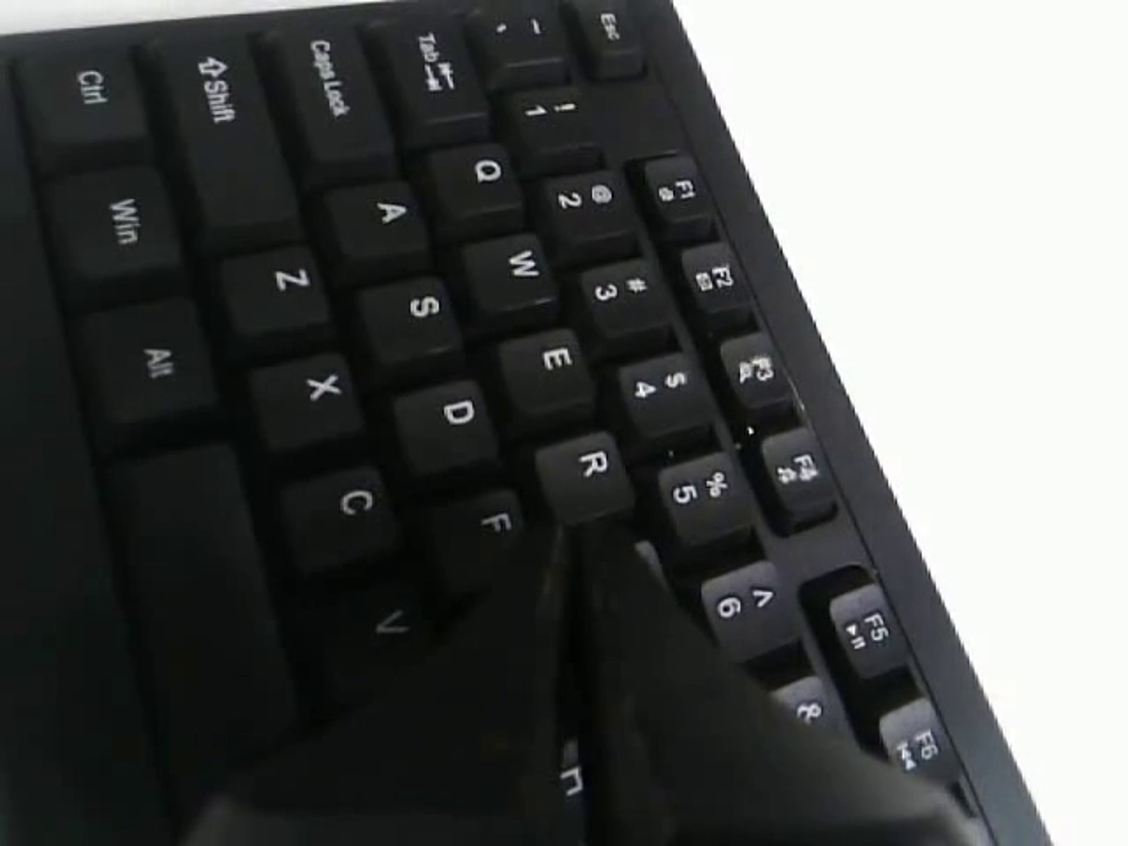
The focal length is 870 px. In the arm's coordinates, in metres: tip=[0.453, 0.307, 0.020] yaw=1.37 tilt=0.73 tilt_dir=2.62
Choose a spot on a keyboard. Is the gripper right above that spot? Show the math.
Keyboard: pixel (385, 286)
Spot straight below the gripper: (546, 636)
Offset right in the picture ~ -0.029 m
Offset up in the picture ~ 0.055 m
Picture right, in the arm's axes = (cos(yaw), sin(yaw)) = (cos(1.37), sin(1.37)) = (0.199, 0.980)
Picture up, in the arm's axes = (-sin(yaw), cos(yaw)) = (-0.980, 0.199)
Move = offset right * picture right + offset up * picture up = -0.029 * (0.199, 0.980) + 0.055 * (-0.980, 0.199) = (-0.060, -0.017) m
Target = tip + move = (0.453, 0.307) + (-0.060, -0.017) = (0.393, 0.290) m
Length of the move = sqrt((-0.060)**2 + (-0.017)**2) = 0.062 m
Lined up (within 0.02 m)? 0.062 >= 0.02, so no
